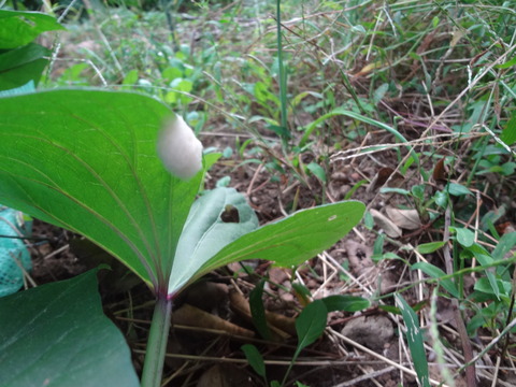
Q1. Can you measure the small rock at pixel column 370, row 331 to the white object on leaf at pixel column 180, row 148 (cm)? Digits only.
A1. 15.4

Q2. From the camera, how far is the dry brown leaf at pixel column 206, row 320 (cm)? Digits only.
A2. 33.5

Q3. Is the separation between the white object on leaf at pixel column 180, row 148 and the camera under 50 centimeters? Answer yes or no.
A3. Yes.

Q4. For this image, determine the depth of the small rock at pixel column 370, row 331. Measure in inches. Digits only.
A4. 13.1

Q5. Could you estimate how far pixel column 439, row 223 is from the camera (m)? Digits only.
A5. 0.365

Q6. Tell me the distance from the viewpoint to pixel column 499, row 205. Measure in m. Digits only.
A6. 0.380

